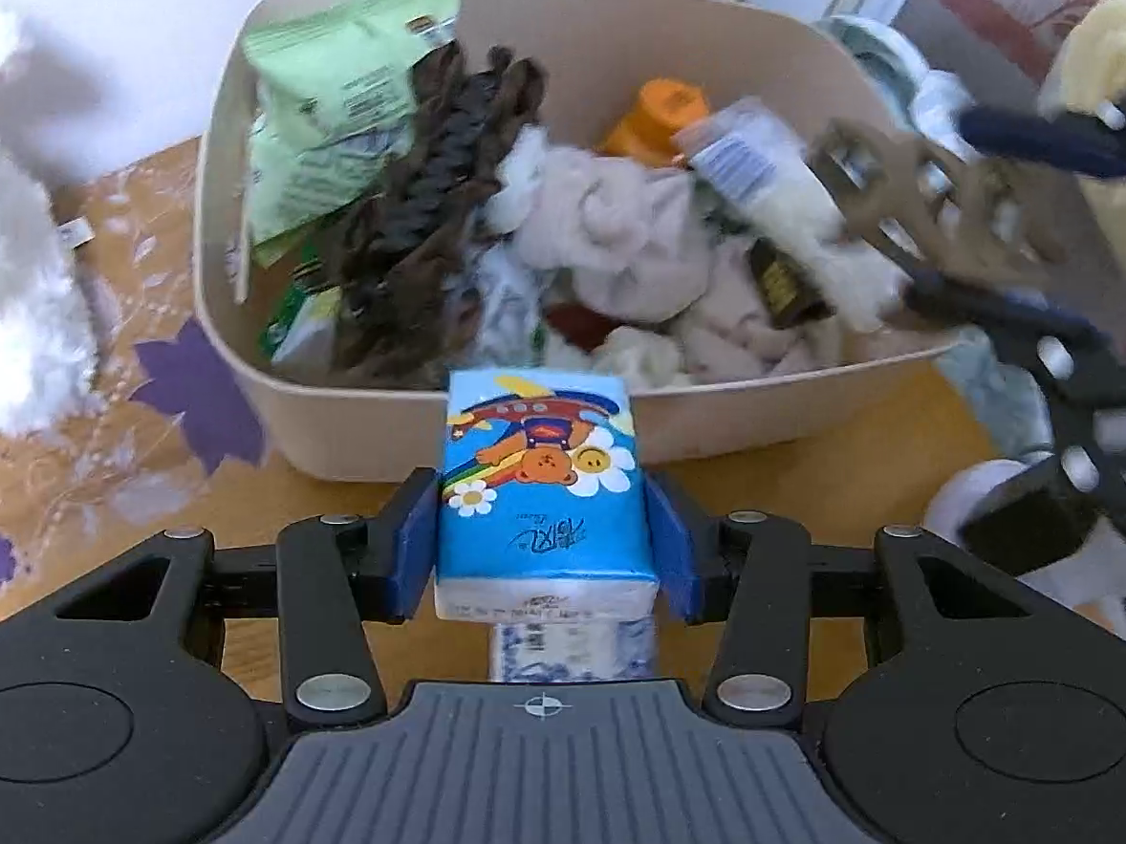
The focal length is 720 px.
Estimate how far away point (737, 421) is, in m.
0.26
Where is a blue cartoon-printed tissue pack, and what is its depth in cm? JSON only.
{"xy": [544, 527], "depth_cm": 13.2}
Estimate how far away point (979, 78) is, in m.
0.62
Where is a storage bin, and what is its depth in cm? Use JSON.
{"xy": [596, 39], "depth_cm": 32.9}
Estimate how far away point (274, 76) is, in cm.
21.7
